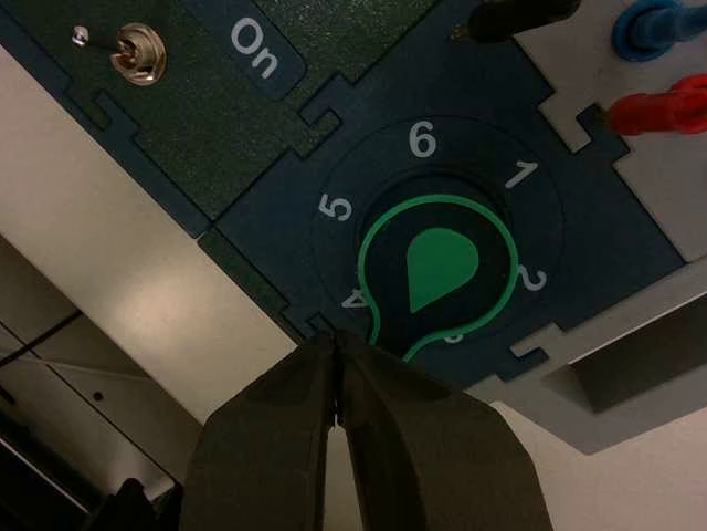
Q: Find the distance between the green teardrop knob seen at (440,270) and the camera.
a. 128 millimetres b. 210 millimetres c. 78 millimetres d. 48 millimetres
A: a. 128 millimetres
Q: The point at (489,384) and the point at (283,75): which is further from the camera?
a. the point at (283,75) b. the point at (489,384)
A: b. the point at (489,384)
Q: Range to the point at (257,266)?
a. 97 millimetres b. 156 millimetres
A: b. 156 millimetres
